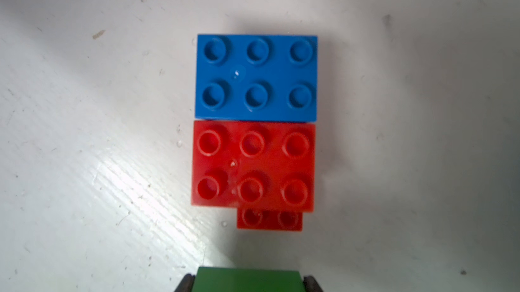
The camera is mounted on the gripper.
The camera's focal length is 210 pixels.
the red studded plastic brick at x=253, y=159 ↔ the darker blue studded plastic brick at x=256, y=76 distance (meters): 0.032
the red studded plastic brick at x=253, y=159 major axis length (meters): 0.050
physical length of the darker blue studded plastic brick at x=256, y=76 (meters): 0.049
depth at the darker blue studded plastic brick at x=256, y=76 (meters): 0.086
